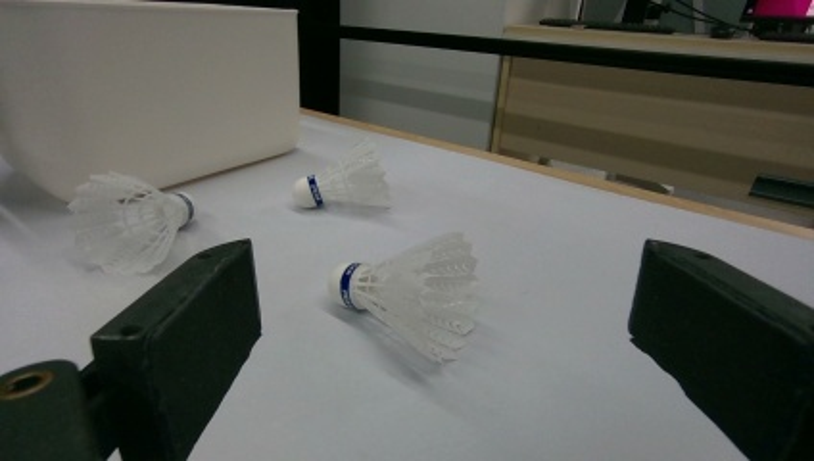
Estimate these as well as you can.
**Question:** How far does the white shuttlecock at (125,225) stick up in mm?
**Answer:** About 52 mm

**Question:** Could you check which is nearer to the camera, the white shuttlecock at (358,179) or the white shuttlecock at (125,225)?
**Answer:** The white shuttlecock at (125,225)

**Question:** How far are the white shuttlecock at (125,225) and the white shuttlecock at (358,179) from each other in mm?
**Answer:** About 160 mm

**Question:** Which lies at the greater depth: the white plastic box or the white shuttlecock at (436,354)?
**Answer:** The white plastic box

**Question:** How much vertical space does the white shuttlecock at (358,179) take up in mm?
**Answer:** About 50 mm

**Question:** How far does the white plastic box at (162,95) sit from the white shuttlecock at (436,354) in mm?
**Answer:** About 302 mm

